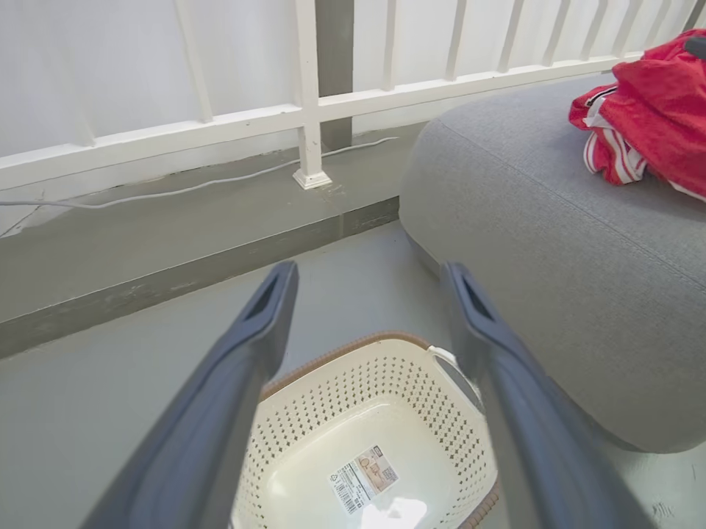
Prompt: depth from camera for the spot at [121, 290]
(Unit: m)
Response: 0.624

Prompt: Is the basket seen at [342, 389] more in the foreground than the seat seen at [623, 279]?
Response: nope

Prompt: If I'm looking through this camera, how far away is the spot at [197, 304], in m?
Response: 0.683

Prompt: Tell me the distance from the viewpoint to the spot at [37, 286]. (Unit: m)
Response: 0.605

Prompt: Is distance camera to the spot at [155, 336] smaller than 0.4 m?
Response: nope

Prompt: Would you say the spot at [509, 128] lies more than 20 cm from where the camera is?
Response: yep

